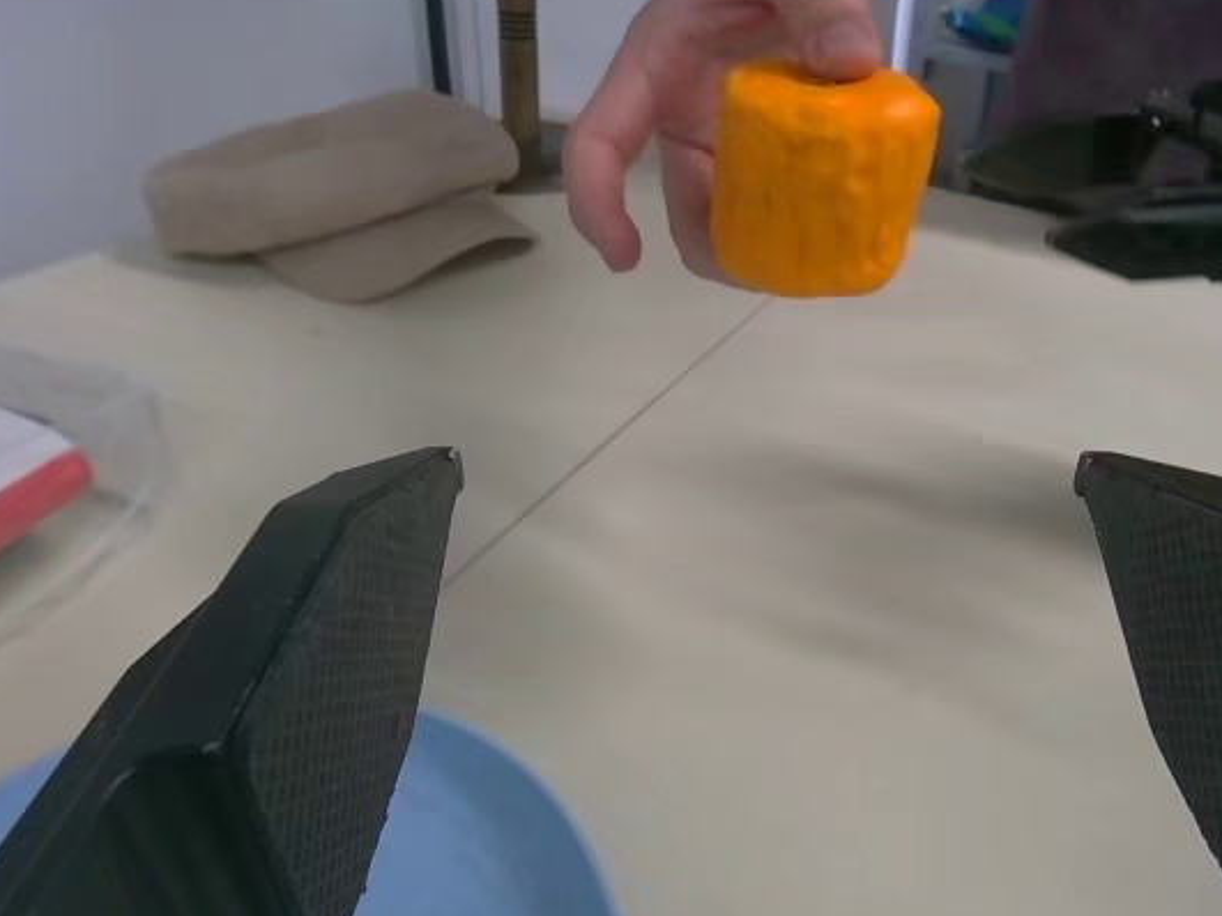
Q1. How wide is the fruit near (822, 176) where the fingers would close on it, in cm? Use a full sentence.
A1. The real-world width of the fruit near (822, 176) is close to 5.3cm.

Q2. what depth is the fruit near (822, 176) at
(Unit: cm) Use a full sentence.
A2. The camera is separated from the fruit near (822, 176) by 22.2cm.

